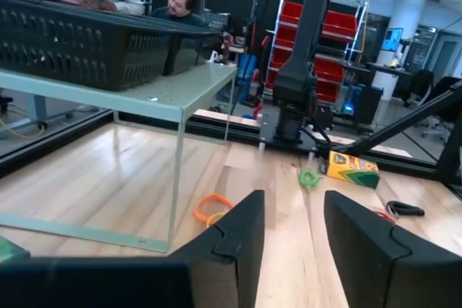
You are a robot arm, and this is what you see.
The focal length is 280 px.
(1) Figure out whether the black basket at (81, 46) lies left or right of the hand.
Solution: left
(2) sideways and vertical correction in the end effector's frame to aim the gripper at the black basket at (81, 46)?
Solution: 15.5 cm to the left, then 6.3 cm up
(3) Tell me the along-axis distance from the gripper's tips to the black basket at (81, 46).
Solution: about 12.8 cm
